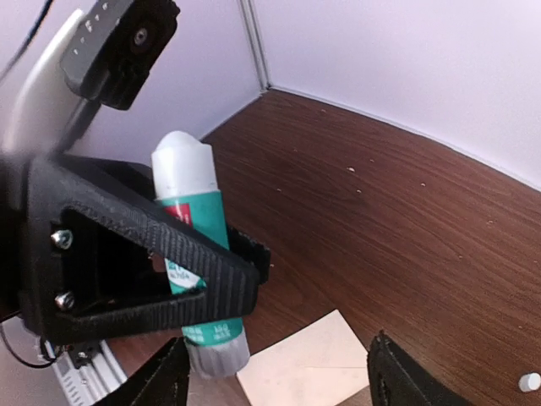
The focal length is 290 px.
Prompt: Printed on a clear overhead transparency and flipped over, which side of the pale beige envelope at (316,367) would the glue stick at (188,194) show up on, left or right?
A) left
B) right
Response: B

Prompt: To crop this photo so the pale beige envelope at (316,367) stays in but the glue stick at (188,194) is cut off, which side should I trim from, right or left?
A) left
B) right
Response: A

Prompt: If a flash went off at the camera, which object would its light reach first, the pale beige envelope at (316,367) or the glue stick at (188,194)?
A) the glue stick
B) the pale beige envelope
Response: A

